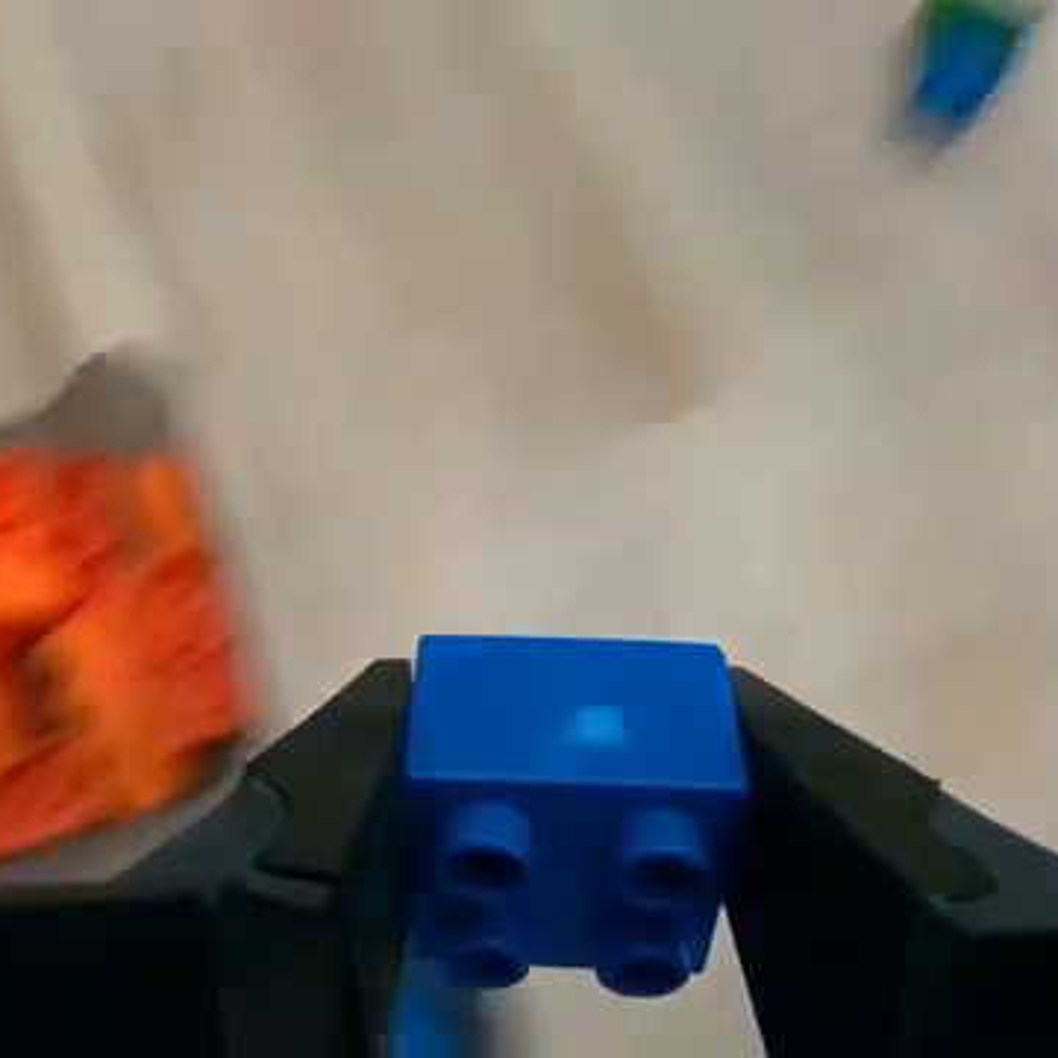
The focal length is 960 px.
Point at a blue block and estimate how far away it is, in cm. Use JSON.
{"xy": [577, 780], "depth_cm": 7.8}
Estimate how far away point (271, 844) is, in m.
0.063
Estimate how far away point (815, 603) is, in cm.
36.9
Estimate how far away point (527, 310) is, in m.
0.393
